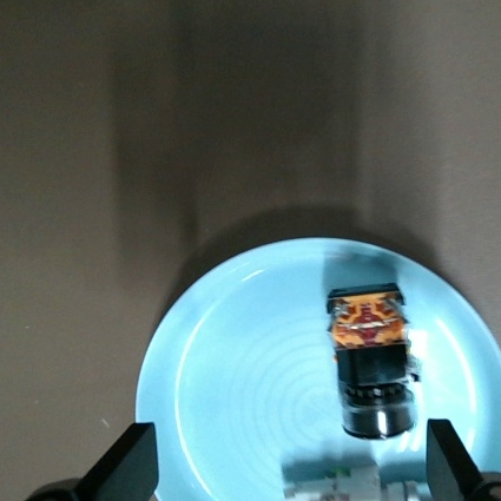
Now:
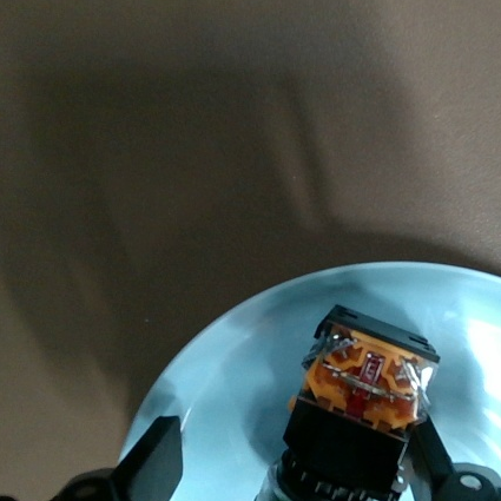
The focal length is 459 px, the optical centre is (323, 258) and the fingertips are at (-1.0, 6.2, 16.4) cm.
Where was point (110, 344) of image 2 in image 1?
[173, 244]
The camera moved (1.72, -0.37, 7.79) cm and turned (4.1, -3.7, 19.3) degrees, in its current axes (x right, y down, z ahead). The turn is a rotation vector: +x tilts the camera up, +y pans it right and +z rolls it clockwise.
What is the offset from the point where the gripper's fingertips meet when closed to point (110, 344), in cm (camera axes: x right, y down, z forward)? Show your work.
Same point in image 1: (173, 244)
Lens distortion: small
With the camera's turn undone = (173, 244) rotated by (-4.1, 3.7, -19.3) degrees = (213, 321)
Shift in x = 213 − 110 = 103 px
Pixels from centre = 213 − 323 = -110 px
Depth = (focal length × move right − pixels from centre × move ahead) / shift = (459 × 1.72 − (-110) × 7.79) / 103 = (789.48 − (-856.9)) / 103 = 1646.38 / 103 = 16.0 cm
Right of the camera = (x − centre x) × depth / focal length = (110 − 323) × 16.0 / 459 = -7.4 cm
Down from the camera = (y − centre y) × depth / focal length = (344 − 258) × 16.0 / 459 = 3.0 cm
Offset = (right, down, depth) − fingertips = (-7.4, 3.0, 16.0) − (-1.0, 6.2, 16.4) = (-6.4, -3.2, -0.4) cm
Would closing now pinch that exact spot? no
